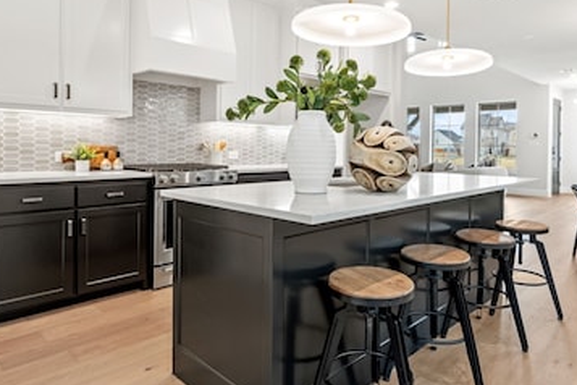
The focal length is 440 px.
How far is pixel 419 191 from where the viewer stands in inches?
87.8

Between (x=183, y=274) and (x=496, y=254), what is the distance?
171 cm

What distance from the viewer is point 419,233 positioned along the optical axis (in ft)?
7.83

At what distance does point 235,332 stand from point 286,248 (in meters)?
0.44

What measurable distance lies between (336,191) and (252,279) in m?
0.70

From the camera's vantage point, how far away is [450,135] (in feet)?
37.0

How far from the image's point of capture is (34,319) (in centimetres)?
299

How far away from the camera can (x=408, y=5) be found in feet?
15.1

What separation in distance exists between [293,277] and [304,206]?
0.28 m

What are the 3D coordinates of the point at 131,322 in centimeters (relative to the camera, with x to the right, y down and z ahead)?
(-98, 79, 293)

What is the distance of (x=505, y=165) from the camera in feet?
34.4

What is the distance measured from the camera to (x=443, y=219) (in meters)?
2.58

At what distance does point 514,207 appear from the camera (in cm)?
809

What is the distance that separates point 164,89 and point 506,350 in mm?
3421

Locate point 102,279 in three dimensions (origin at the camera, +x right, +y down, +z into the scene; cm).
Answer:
(-131, 59, 327)

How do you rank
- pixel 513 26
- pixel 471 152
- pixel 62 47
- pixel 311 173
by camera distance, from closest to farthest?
pixel 311 173 → pixel 62 47 → pixel 513 26 → pixel 471 152

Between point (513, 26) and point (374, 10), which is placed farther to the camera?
point (513, 26)

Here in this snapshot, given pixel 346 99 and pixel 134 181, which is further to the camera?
pixel 134 181

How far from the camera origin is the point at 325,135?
1.94 metres

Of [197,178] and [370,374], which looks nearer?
[370,374]

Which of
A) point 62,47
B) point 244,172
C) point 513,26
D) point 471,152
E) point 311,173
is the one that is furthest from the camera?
point 471,152

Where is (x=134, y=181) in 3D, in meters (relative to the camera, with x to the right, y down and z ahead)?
(-1.14, -0.10, 3.35)

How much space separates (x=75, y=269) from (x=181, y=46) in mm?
1885
